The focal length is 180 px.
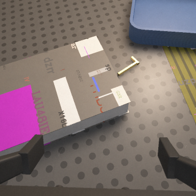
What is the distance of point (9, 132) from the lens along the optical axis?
232 millimetres

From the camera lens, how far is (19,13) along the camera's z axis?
40.2 cm

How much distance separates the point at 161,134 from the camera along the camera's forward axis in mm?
246

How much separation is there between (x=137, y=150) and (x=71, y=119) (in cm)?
9.7

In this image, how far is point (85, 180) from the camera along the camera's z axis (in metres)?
0.228

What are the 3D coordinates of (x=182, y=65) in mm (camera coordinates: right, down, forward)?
(141, -55, 298)

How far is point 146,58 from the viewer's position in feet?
1.024

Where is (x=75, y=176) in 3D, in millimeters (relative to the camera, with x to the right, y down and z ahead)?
(-28, 98, 232)

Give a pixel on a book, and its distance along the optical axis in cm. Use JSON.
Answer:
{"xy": [46, 98], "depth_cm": 25.2}

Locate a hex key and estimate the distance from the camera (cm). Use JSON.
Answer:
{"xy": [130, 66], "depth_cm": 30.0}

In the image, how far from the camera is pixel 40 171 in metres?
0.239

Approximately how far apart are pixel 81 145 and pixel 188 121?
15.3 cm

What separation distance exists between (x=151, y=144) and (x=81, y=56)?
0.537 ft

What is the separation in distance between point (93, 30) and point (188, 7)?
0.647ft

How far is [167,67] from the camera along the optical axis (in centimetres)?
29.9

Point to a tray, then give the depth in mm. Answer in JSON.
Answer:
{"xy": [185, 19], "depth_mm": 345}

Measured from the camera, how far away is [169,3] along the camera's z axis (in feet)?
1.219
